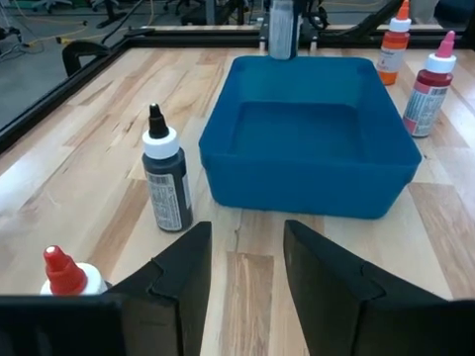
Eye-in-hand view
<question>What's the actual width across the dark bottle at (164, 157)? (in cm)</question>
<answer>3.3 centimeters</answer>
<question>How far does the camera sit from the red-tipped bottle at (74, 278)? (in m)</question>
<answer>0.138 meters</answer>
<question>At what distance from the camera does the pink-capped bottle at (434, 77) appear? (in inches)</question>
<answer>13.9 inches</answer>
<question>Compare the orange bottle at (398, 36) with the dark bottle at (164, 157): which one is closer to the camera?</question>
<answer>The dark bottle</answer>
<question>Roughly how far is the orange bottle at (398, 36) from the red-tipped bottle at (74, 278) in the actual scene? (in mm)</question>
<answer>542 millimeters</answer>
